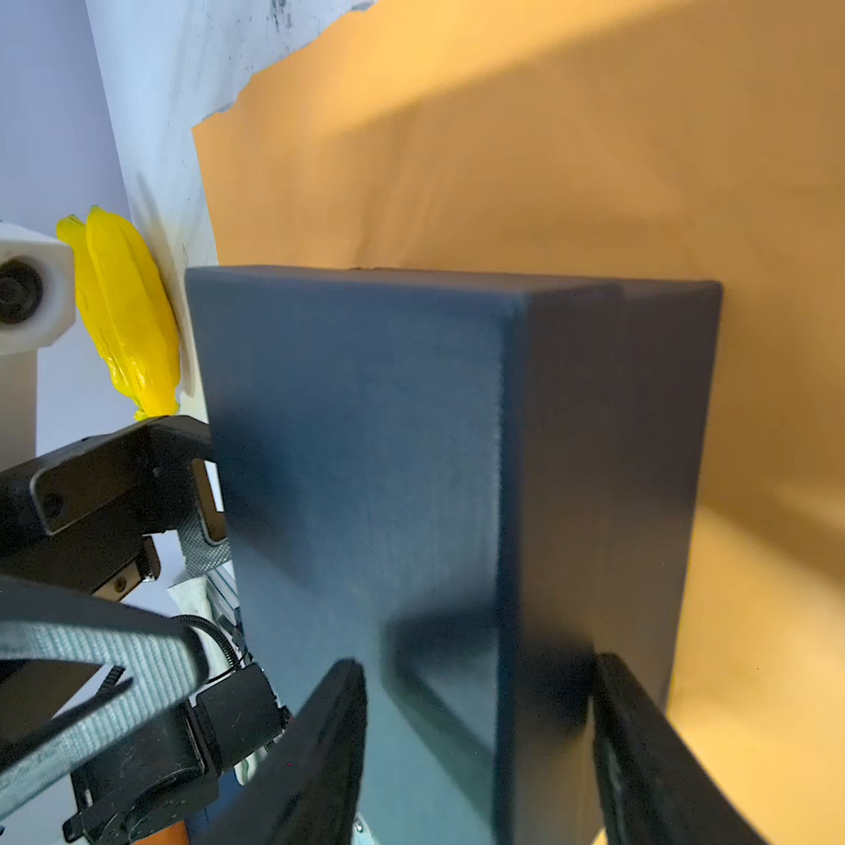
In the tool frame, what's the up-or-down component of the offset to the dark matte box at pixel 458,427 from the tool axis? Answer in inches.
2.1 in up

